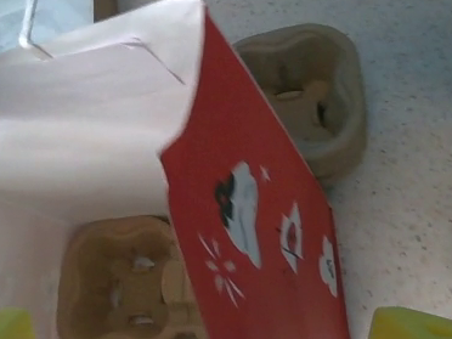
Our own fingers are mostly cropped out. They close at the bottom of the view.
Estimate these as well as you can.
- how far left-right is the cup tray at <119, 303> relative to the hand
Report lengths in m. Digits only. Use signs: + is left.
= 0.064
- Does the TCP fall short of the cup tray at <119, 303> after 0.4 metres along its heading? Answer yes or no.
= no
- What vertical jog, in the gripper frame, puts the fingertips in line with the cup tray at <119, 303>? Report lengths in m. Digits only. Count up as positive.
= -0.217
